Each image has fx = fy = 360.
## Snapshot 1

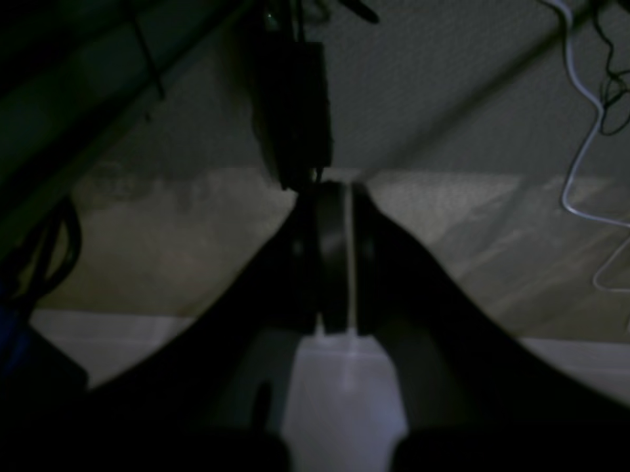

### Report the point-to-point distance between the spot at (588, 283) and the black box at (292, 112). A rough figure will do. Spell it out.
eight hundred forty-three millimetres

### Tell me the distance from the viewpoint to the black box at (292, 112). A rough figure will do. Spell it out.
six hundred thirty-eight millimetres

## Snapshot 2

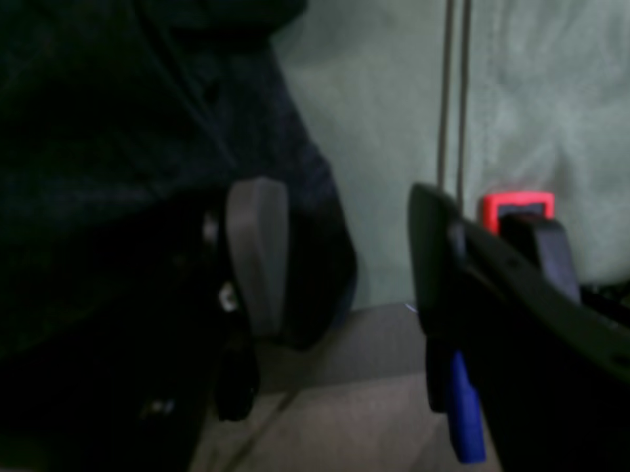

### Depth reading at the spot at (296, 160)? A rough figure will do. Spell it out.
one hundred thirty-seven millimetres

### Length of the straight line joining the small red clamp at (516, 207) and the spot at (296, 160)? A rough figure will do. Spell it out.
ninety-four millimetres

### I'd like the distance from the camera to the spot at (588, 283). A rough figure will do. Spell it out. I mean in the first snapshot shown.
eight hundred sixty-one millimetres

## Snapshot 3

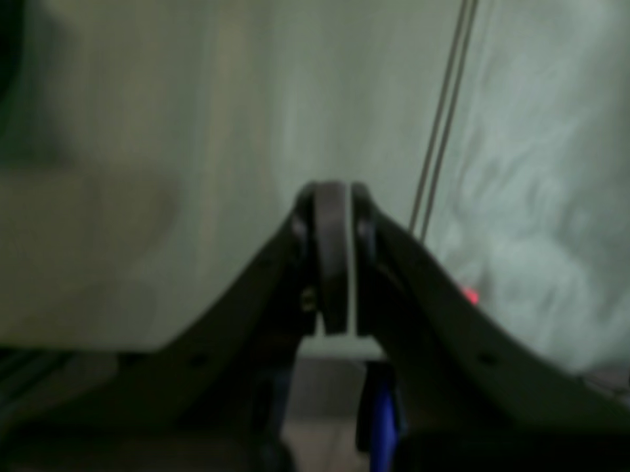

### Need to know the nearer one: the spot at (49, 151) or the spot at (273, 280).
the spot at (273, 280)

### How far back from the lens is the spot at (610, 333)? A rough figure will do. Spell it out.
two hundred nineteen millimetres

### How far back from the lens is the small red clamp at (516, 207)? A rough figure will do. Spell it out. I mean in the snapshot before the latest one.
one hundred forty-six millimetres

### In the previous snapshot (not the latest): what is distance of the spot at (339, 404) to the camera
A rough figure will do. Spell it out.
nine hundred fifty-two millimetres

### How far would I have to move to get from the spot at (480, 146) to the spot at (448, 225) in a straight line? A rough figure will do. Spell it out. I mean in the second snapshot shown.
eighty-four millimetres

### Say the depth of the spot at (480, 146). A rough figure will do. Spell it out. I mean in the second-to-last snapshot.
one hundred forty-eight millimetres

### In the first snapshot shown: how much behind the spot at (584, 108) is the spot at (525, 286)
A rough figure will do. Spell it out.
three hundred ten millimetres

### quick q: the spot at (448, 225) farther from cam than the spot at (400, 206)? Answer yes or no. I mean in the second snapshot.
no

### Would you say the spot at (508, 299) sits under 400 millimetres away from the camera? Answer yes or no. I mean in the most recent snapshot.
yes

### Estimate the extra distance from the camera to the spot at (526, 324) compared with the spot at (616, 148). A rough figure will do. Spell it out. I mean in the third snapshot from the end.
three hundred seventy-four millimetres

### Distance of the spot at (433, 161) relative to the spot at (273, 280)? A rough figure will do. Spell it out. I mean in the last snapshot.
one hundred fifty-three millimetres

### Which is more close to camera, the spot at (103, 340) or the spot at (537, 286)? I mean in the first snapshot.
the spot at (537, 286)

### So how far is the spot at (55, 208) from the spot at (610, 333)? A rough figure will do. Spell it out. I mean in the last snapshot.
three hundred twenty-seven millimetres

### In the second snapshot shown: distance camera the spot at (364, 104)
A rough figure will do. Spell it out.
one hundred forty-six millimetres

